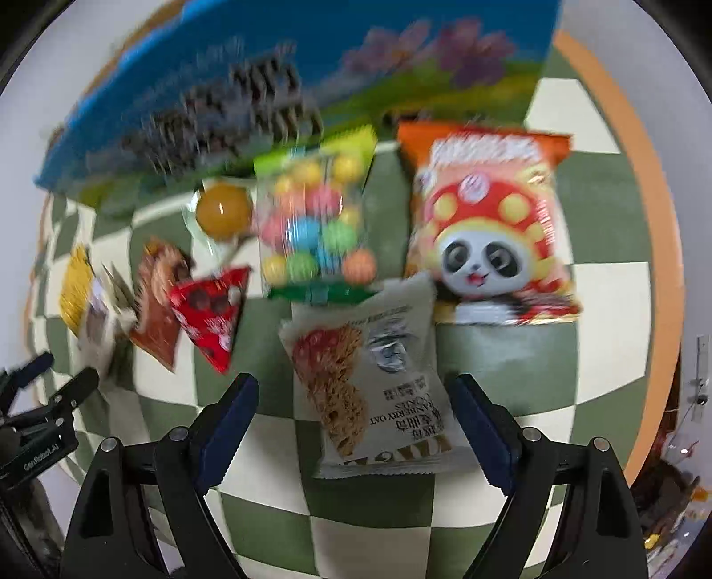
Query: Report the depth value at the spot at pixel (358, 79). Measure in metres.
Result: 0.089 metres
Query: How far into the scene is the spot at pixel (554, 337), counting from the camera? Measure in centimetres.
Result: 10.9 centimetres
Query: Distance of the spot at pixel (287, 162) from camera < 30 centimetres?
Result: yes
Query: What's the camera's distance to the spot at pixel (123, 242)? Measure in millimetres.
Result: 176 millimetres
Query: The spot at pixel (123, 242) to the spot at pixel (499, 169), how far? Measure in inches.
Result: 10.9 inches
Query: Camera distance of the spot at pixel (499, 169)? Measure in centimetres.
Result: 8.6 centimetres
